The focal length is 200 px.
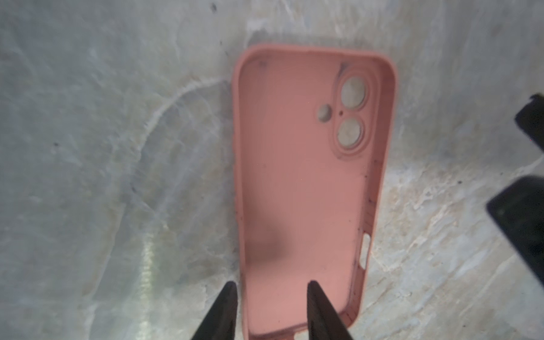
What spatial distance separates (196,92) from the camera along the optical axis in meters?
0.08

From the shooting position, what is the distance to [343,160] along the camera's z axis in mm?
109

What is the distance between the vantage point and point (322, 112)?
100 millimetres

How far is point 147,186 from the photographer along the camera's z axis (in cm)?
8.6

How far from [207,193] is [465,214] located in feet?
0.59

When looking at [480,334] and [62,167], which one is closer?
[62,167]

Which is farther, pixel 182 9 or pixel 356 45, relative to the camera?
pixel 356 45

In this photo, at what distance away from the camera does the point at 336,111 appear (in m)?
0.10

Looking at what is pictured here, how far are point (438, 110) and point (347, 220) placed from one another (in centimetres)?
7.9

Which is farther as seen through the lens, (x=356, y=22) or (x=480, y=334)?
(x=480, y=334)

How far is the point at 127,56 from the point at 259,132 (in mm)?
55

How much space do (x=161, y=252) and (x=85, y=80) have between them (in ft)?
0.23

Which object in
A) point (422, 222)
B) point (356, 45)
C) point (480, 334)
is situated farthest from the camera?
point (480, 334)

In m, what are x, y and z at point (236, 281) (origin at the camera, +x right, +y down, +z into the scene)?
(-0.019, 0.057, 0.109)

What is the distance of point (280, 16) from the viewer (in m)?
0.09

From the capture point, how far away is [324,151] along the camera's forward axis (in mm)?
104

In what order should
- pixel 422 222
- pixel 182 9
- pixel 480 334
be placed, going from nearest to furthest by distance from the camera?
pixel 182 9 → pixel 422 222 → pixel 480 334

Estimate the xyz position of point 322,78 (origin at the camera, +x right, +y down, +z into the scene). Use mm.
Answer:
(23, -39, 95)

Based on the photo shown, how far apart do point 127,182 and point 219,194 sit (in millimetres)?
37

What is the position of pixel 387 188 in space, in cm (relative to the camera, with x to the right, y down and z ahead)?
(6.9, 1.0, 12.2)

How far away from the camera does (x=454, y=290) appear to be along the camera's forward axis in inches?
6.67

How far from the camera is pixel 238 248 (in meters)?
0.10

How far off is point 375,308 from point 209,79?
0.17 m
